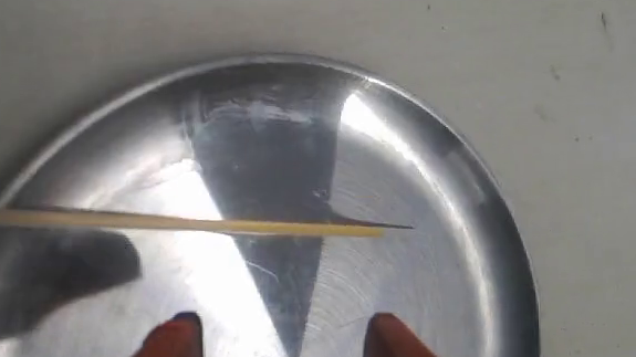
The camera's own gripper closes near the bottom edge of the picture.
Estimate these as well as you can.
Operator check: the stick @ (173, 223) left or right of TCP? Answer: Left.
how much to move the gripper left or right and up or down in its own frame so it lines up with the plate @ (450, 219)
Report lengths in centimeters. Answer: 7.5 cm to the right and 2.1 cm down.
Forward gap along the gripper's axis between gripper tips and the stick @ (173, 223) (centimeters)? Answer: 7.6 cm.
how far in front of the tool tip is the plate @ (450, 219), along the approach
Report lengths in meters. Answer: 0.130 m.
